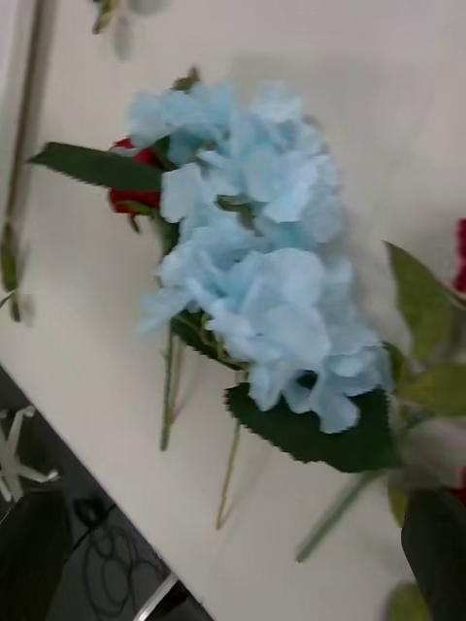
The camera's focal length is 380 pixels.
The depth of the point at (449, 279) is 9.2 in.
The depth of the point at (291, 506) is 12.6 in.
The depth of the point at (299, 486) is 12.3 in.
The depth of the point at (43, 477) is 81.6 in.
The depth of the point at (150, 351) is 16.1 in.
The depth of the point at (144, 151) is 11.3 in.
